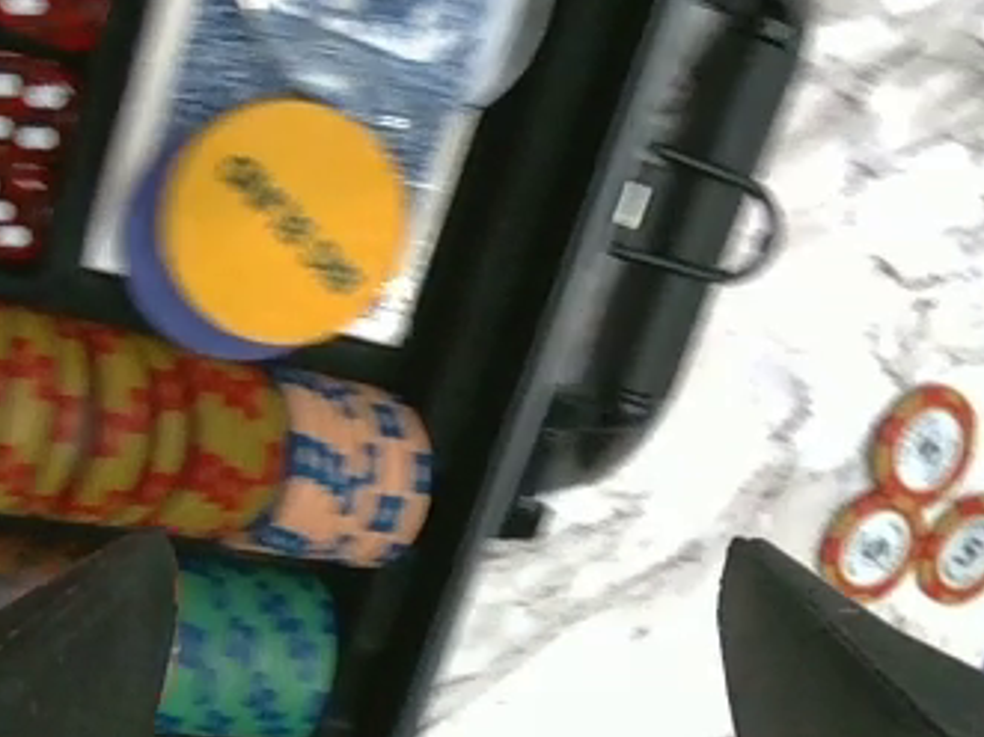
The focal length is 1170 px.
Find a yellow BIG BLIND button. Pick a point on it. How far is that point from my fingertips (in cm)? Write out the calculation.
Where the fingertips would meet: at (445, 568), depth ~ 14.9 cm
Yellow BIG BLIND button: at (286, 206), depth ~ 22.3 cm
Forward = object depth - fingertip depth = 22.3 - 14.9 = 7.4 cm
Right of the fingertips ~ -3.4 cm
Down from the fingertips ~ -6.0 cm
Distance = sqrt(forward**2 + right**2 + down**2) = sqrt(7.4**2 + (-3.4)**2 + (-6.0)**2) = 10.1 cm
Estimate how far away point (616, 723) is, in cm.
35.5
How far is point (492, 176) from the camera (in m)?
0.237
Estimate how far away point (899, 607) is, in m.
0.384
